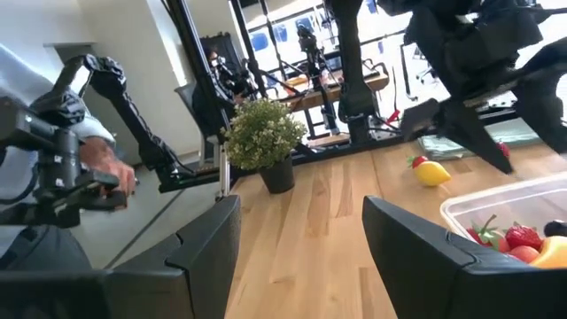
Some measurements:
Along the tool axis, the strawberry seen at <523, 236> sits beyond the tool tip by 17 centimetres.
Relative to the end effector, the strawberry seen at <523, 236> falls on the right.
